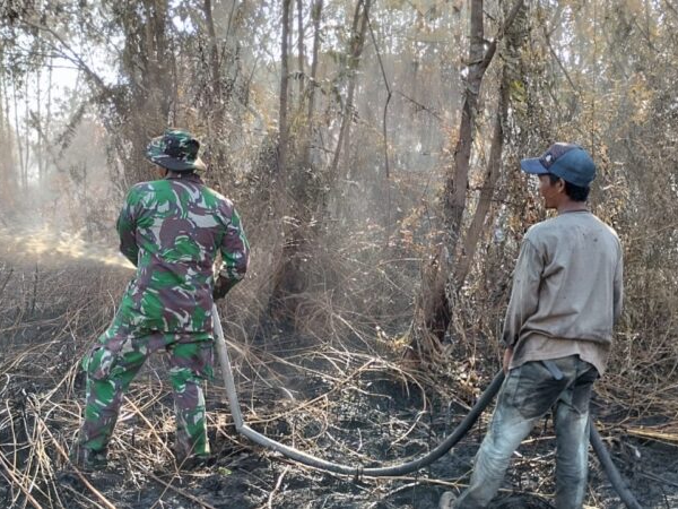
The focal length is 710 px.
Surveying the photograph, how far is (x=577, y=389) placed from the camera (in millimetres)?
3120

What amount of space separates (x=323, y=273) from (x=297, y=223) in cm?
55

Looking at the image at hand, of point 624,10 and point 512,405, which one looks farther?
point 624,10

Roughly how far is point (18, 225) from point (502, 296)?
8987mm

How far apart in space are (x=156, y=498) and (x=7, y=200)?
1215 centimetres

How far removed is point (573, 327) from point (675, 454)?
197 cm

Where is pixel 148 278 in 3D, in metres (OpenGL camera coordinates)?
(-1.04, -0.13, -3.95)

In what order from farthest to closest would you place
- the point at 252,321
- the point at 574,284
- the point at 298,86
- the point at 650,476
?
the point at 298,86, the point at 252,321, the point at 650,476, the point at 574,284

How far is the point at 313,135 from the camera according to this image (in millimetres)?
7297

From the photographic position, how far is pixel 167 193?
3959mm

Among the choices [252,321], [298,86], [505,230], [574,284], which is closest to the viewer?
[574,284]

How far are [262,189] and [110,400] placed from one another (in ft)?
10.5

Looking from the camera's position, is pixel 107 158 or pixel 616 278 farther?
pixel 107 158

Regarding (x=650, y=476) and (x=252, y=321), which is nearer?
(x=650, y=476)

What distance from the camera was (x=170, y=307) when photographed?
3.95 m

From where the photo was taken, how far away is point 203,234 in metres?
4.03

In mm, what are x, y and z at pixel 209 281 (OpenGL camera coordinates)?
(-738, -152, -4123)

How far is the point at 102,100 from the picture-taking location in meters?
7.21

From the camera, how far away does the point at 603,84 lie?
7.89 meters

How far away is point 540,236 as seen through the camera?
9.62 ft

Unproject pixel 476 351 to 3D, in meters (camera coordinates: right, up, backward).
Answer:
(1.05, -0.74, -5.38)

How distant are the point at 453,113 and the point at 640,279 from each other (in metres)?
2.12

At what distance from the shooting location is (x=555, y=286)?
9.67ft
